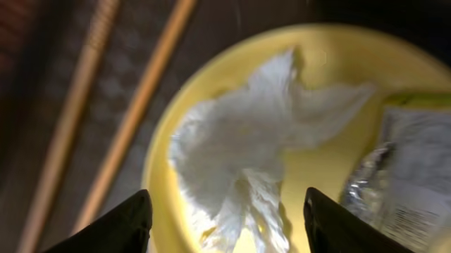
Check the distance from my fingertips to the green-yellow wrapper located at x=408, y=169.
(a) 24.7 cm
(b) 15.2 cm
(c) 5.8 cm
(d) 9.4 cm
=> d
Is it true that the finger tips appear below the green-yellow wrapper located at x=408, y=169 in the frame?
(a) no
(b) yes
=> b
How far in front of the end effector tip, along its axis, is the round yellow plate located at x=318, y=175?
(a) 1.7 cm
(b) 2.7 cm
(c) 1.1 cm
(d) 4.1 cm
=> d
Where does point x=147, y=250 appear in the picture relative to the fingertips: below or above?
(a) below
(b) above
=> a
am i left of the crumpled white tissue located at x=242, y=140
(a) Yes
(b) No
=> a
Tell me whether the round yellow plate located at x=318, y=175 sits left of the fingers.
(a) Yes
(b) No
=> b
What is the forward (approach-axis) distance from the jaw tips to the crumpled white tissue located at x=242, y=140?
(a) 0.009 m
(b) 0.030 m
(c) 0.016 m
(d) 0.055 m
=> d
